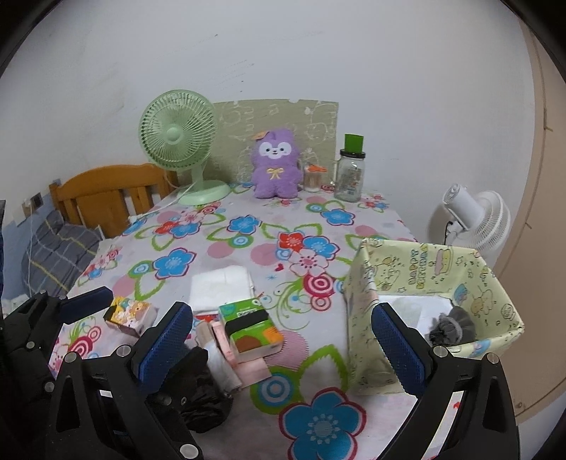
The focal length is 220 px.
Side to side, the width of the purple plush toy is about 12.8cm.
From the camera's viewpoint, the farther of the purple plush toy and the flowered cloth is the purple plush toy.
